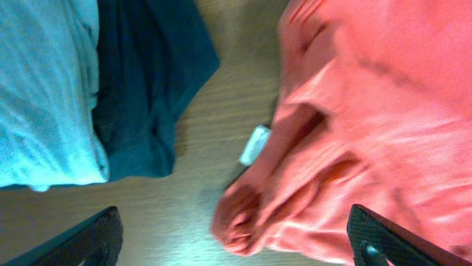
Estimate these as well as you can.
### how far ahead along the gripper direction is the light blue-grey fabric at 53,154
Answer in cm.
6.1 cm

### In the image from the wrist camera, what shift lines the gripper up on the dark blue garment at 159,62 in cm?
left by 5.7 cm, up by 4.2 cm

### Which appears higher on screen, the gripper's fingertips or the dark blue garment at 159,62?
the dark blue garment at 159,62

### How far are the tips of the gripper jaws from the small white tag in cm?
10.6 cm

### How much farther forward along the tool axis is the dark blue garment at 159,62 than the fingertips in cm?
11.0 cm

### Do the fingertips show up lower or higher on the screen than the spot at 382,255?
higher

